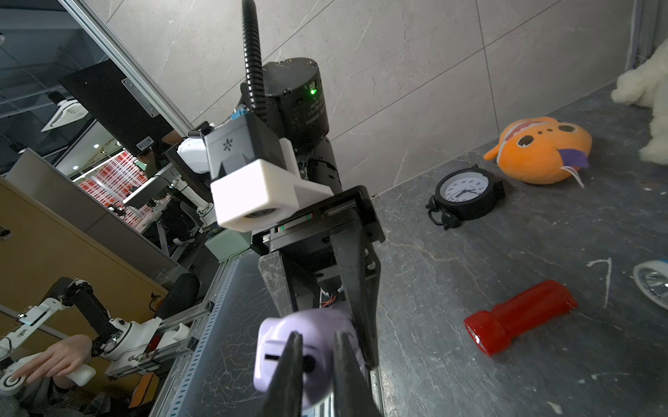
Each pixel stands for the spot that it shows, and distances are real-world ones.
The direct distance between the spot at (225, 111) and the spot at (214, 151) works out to 0.593 m.
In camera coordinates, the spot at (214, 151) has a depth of 0.115 m.
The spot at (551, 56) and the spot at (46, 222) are 2.773 m apart.
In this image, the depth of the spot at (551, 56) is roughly 0.534 m.
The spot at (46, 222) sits 1.669 m from the camera.
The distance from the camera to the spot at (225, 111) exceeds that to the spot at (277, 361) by 0.527 m.
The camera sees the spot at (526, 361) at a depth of 0.285 m.
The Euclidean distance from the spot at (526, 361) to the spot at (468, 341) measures 0.062 m.
